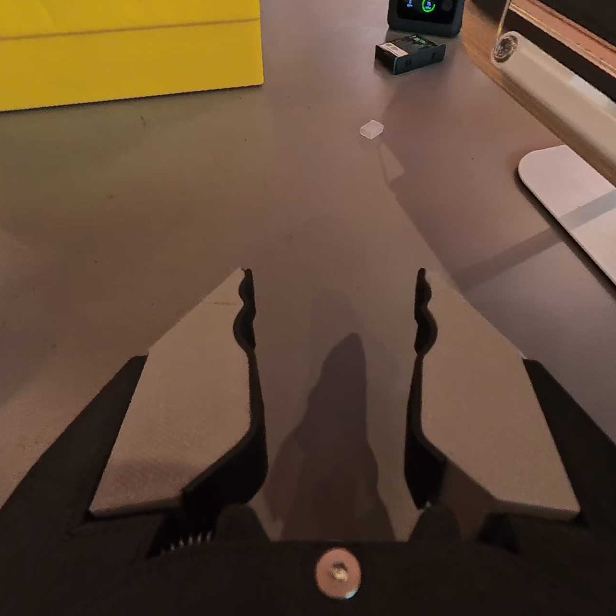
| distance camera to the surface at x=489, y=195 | 25.6 centimetres |
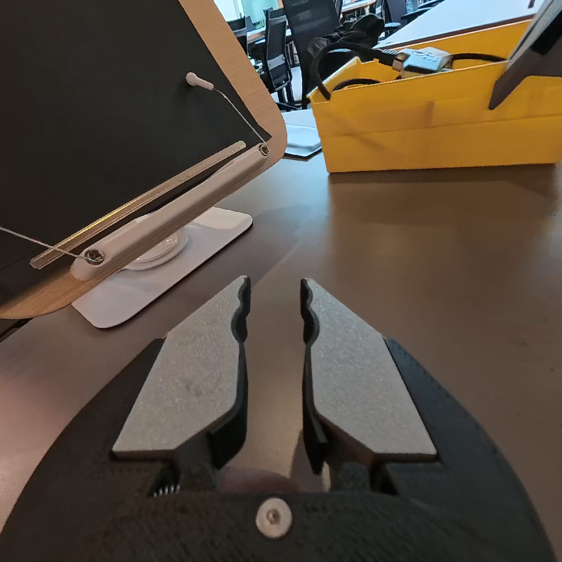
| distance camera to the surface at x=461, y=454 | 6.1 centimetres |
